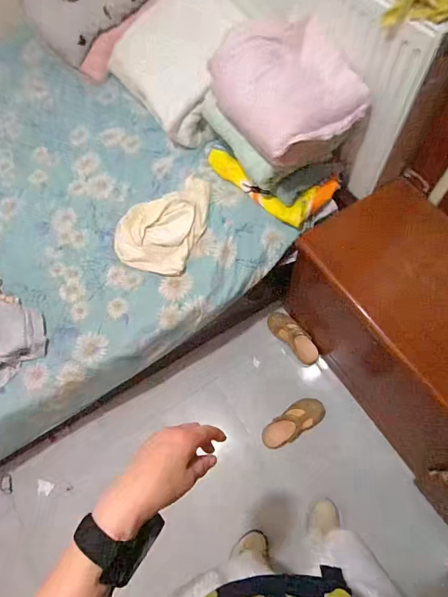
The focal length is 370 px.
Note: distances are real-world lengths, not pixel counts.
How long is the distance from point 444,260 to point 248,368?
2.459 ft

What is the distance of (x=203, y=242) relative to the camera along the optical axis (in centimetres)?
112.5

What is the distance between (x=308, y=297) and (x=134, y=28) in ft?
3.69

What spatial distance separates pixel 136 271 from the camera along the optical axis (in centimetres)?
112.8

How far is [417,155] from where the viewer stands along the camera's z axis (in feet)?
3.35

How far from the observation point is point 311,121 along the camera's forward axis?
34.83 inches

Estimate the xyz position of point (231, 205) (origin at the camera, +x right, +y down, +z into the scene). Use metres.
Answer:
(0.024, -0.284, 1.134)

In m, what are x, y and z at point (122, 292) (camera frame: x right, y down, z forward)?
(-0.305, -0.018, 1.112)

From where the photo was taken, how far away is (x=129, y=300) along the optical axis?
1.10 metres

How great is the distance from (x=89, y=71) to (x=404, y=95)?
1179 mm

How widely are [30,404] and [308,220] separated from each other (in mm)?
970

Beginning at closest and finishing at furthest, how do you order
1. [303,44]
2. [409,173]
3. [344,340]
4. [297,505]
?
1. [303,44]
2. [409,173]
3. [297,505]
4. [344,340]

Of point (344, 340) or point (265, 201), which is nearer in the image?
point (265, 201)

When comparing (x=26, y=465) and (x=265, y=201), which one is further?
(x=26, y=465)

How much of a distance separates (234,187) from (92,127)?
609mm

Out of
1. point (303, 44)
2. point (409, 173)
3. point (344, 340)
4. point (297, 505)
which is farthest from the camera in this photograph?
point (344, 340)

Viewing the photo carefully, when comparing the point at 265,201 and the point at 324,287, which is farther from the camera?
the point at 324,287

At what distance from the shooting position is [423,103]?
93.4 cm

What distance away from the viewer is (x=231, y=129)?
104.4 centimetres

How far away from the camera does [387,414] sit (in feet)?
4.21

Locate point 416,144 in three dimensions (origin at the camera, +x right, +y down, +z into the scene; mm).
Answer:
(524, -419, 1006)

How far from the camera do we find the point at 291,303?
143.9 cm

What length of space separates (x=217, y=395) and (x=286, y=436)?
11.81 inches
